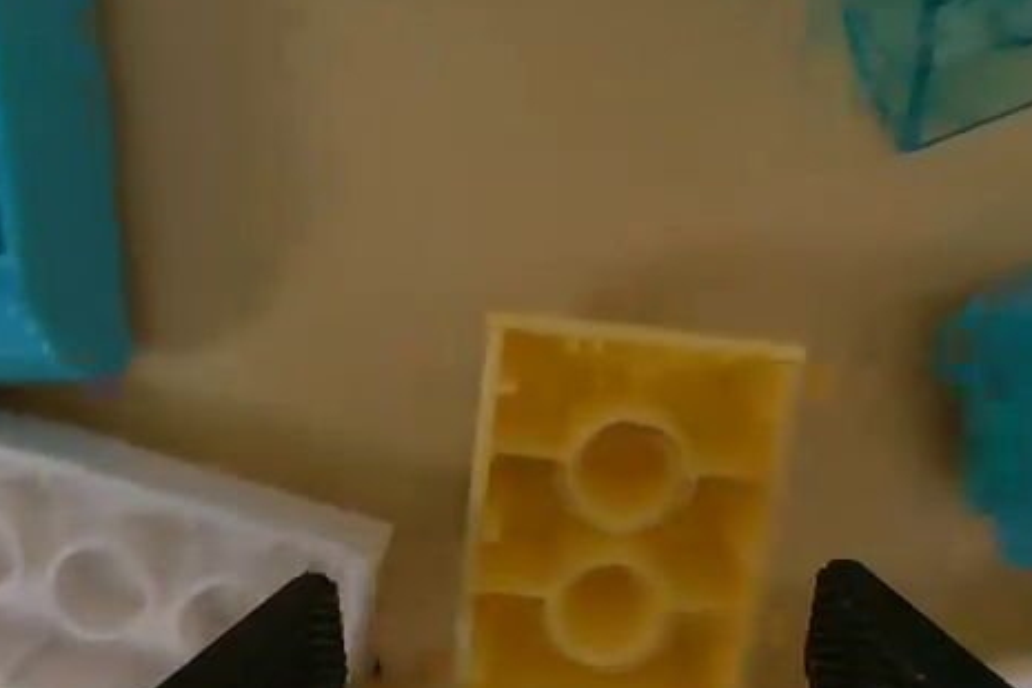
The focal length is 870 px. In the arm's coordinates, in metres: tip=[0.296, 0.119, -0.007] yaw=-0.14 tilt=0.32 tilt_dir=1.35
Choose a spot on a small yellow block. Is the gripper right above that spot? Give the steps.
Small yellow block: at (615, 593)
Where the gripper would land: (580, 615)
Offset right in the image ≈ 0.003 m
Offset up in the image ≈ 0.005 m
Image right, in the arm's axes = (cos(yaw), sin(yaw)) = (cos(-0.14), sin(-0.14)) = (0.990, -0.140)
Image up, in the arm's axes = (-sin(yaw), cos(yaw)) = (0.140, 0.990)
Move = offset right × image right + offset up × image up = 0.003 × (0.990, -0.140) + 0.005 × (0.140, 0.990) = (0.004, 0.005) m
Target = tip + move = (0.296, 0.119) + (0.004, 0.005) = (0.300, 0.124) m
Length of the move = √(0.004² + 0.005²) = 0.006 m
Lined up (within 0.02 m)? 0.006 < 0.02, so yes
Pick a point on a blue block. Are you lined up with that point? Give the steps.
Blue block: at (61, 136)
Where the gripper would land: (580, 615)
Offset right in the image ≈ -0.058 m
Offset up in the image ≈ 0.052 m
Image right, in the arm's axes = (cos(yaw), sin(yaw)) = (cos(-0.14), sin(-0.14)) = (0.990, -0.140)
Image up, in the arm's axes = (-sin(yaw), cos(yaw)) = (0.140, 0.990)
Move = offset right × image right + offset up × image up = -0.058 × (0.990, -0.140) + 0.052 × (0.140, 0.990) = (-0.050, 0.060) m
Target = tip + move = (0.296, 0.119) + (-0.050, 0.060) = (0.246, 0.179) m
Length of the move = √((-0.050)² + 0.060²) = 0.078 m
Lined up (within 0.02 m)? 0.078 ≥ 0.02, so no
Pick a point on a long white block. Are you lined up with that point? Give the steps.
Long white block: at (92, 589)
Where the gripper would land: (580, 615)
Offset right in the image ≈ -0.062 m
Offset up in the image ≈ -0.004 m
Image right, in the arm's axes = (cos(yaw), sin(yaw)) = (cos(-0.14), sin(-0.14)) = (0.990, -0.140)
Image up, in the arm's axes = (-sin(yaw), cos(yaw)) = (0.140, 0.990)
Move = offset right × image right + offset up × image up = -0.062 × (0.990, -0.140) + (-0.004) × (0.140, 0.990) = (-0.062, 0.005) m
Target = tip + move = (0.296, 0.119) + (-0.062, 0.005) = (0.234, 0.124) m
Length of the move = √((-0.062)² + 0.005²) = 0.062 m
Lined up (within 0.02 m)? 0.062 ≥ 0.02, so no
